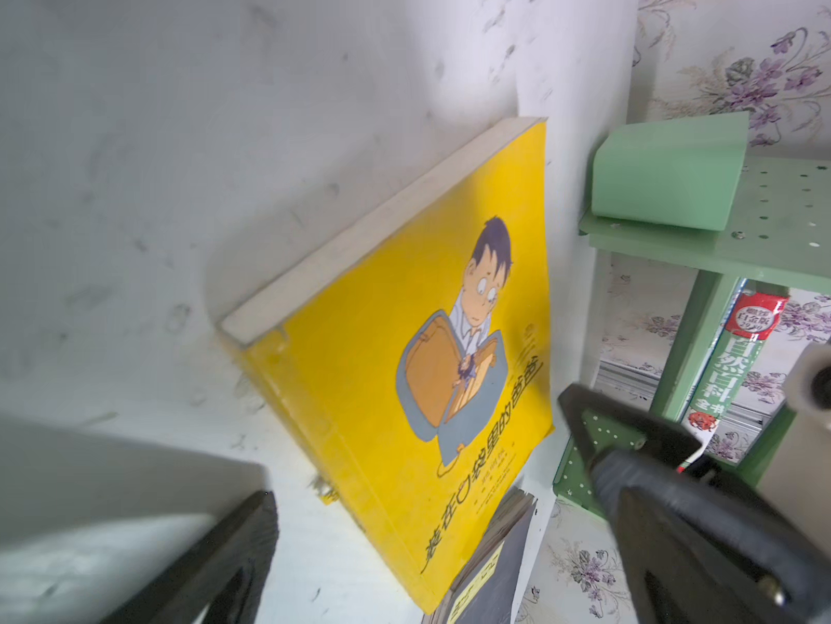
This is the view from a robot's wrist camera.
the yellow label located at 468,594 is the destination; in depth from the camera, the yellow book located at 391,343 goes farther
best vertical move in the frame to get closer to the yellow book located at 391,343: up
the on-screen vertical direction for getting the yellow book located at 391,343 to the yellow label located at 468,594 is down
